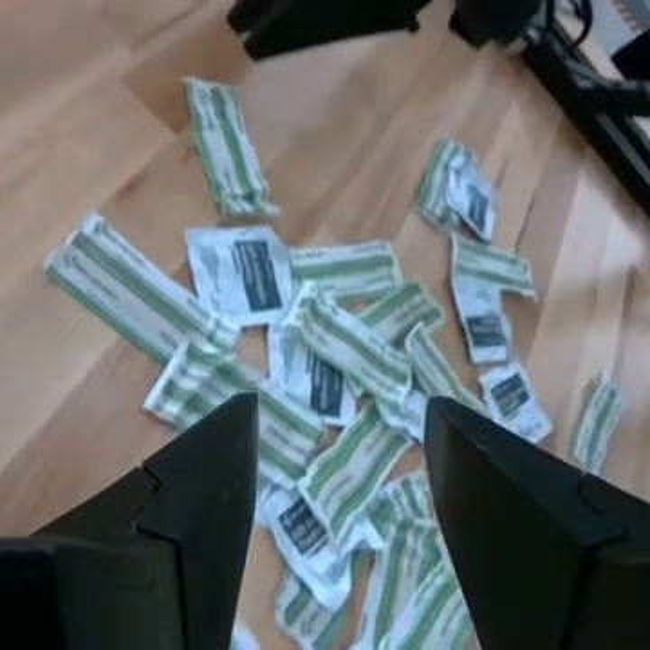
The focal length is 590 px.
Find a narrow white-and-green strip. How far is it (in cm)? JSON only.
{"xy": [239, 186], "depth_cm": 31.0}
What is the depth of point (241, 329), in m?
0.283
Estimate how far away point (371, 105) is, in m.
0.398
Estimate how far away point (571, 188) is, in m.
0.530
